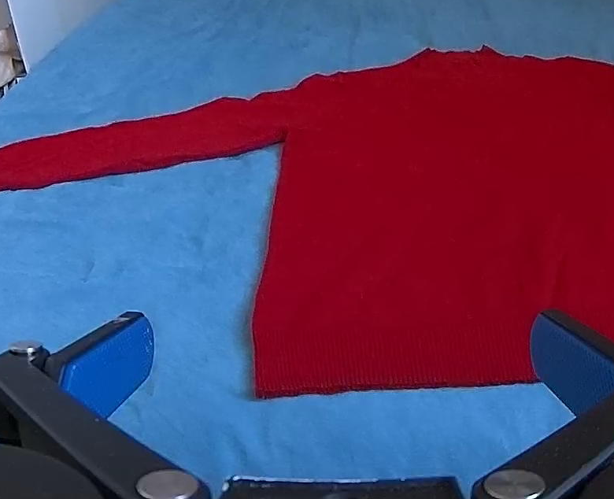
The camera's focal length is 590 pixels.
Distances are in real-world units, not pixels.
* **the spot at pixel 86,250 to the spot at pixel 138,493 straight line:** 464 mm
* **the spot at pixel 295,104 behind the spot at pixel 354,260 (depth):** 210 mm
* **the spot at pixel 86,250 camera distance:** 492 mm
* **distance from the spot at pixel 132,272 to the spot at pixel 295,104:** 293 mm
